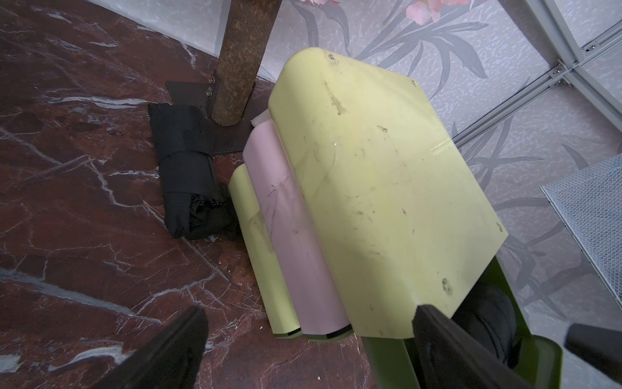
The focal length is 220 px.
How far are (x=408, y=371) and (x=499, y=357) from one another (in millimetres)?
113

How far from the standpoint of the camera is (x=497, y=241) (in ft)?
0.640

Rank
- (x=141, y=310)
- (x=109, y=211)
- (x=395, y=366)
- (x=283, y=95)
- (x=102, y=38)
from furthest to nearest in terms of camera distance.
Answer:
(x=102, y=38) > (x=109, y=211) > (x=141, y=310) > (x=283, y=95) > (x=395, y=366)

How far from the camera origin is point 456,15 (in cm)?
47.4

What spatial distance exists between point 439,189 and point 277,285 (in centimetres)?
18.1

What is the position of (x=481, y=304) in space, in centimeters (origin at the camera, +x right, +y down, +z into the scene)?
(16.2, 9.8, 20.5)

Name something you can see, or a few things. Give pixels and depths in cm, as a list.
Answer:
- yellow box [369, 168]: 13.7 cm
- table [67, 202]: 23.2 cm
- brown post [238, 50]: 27.6 cm

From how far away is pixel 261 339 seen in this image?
26.7 cm

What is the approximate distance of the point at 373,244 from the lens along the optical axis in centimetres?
12.6

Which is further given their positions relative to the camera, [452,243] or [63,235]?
[63,235]

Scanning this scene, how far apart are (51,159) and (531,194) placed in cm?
99.8

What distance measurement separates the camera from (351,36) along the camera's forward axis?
48.5cm

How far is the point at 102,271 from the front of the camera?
223 millimetres

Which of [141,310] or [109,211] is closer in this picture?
[141,310]

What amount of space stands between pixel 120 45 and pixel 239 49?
235mm

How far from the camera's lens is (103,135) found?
279mm

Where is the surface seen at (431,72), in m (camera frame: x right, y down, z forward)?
(0.325, -0.303, 0.581)

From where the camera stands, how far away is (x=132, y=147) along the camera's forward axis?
0.955ft
